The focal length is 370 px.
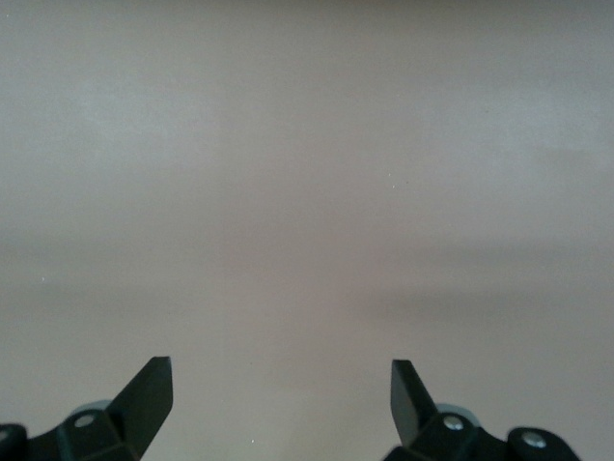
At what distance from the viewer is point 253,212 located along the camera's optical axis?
22.01 inches

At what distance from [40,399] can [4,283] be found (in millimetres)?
201

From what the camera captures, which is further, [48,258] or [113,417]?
[48,258]

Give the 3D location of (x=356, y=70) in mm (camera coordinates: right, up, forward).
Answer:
(70, 226, 525)

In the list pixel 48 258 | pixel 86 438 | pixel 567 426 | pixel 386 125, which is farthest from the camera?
pixel 567 426

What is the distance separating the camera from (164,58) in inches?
20.61

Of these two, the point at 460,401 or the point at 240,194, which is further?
the point at 460,401

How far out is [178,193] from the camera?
21.86 inches

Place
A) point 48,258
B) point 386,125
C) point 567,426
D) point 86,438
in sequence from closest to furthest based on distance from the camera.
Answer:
point 86,438 < point 386,125 < point 48,258 < point 567,426

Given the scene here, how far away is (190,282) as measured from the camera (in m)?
0.58

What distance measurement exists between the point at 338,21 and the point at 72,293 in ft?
1.86

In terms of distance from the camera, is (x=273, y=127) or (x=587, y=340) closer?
(x=273, y=127)

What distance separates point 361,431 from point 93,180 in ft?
1.91

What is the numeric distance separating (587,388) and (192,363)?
0.64m

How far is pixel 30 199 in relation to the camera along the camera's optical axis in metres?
0.56

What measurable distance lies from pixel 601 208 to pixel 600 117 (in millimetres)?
132

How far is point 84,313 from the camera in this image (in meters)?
0.59

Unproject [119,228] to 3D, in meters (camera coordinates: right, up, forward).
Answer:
(-0.284, 0.003, 0.564)

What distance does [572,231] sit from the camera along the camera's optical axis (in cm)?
55.7

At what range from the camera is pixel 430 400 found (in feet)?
0.38

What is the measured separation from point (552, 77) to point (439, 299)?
357 mm

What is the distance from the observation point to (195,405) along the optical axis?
612 mm

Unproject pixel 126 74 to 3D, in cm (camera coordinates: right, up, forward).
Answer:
(-25.5, 22.1, 52.7)
